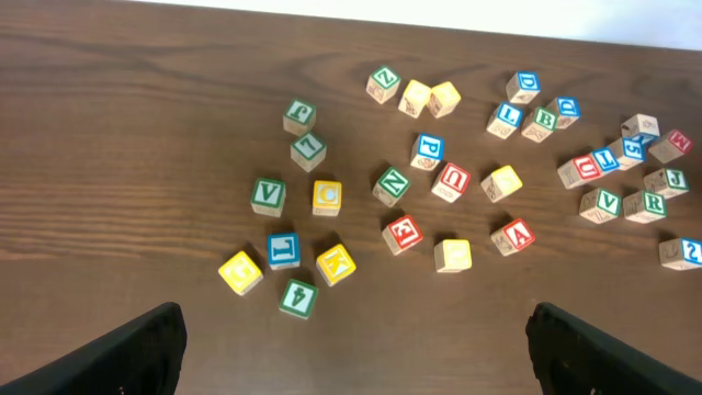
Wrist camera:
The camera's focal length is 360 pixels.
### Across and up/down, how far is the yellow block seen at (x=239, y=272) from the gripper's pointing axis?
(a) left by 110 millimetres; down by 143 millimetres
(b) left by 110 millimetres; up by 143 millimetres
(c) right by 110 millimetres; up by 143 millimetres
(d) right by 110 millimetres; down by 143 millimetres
a

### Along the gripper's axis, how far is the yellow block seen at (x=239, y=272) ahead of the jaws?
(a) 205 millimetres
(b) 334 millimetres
a

